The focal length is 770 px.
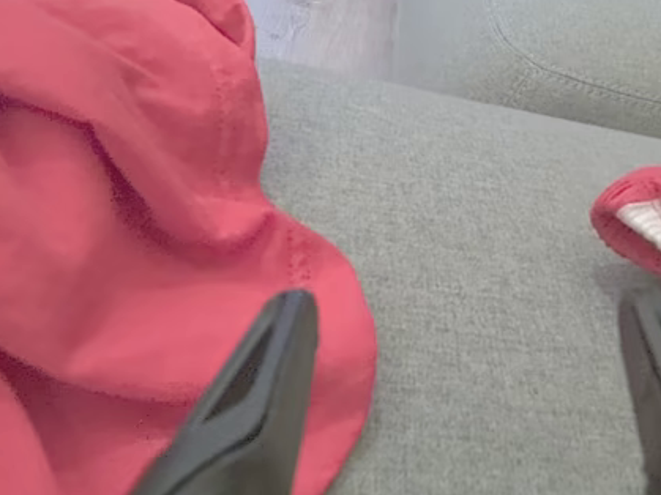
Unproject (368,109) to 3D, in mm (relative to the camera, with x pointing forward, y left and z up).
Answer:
(313, -16, 56)

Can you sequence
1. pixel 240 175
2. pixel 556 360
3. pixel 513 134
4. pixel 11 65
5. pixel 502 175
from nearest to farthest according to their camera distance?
1. pixel 11 65
2. pixel 556 360
3. pixel 240 175
4. pixel 502 175
5. pixel 513 134

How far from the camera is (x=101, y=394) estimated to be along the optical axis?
15.7 centimetres

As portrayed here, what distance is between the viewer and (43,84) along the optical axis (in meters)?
0.168

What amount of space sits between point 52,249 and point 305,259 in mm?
64

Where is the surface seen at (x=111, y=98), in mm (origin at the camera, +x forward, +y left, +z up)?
(180, 47, 33)

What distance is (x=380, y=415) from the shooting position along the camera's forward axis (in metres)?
0.172

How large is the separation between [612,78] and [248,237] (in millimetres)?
403

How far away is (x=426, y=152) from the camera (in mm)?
284

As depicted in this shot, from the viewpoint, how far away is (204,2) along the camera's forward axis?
26.3cm

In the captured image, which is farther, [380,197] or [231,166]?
[380,197]

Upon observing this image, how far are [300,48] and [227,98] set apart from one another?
3.549 ft

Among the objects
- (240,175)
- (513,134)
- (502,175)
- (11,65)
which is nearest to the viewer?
(11,65)

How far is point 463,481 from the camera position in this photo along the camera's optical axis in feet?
0.526

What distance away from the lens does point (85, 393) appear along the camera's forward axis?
158 millimetres

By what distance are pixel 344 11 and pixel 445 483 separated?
4.467 ft

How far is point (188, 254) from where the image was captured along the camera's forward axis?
0.623 feet

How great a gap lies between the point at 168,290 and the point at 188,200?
0.071ft

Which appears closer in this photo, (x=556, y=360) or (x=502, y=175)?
(x=556, y=360)

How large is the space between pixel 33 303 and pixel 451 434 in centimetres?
8.8

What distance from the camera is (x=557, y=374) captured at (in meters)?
0.190

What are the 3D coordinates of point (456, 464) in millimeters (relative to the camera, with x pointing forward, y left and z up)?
(164, -27, -47)

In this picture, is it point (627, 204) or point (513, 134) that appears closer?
point (627, 204)
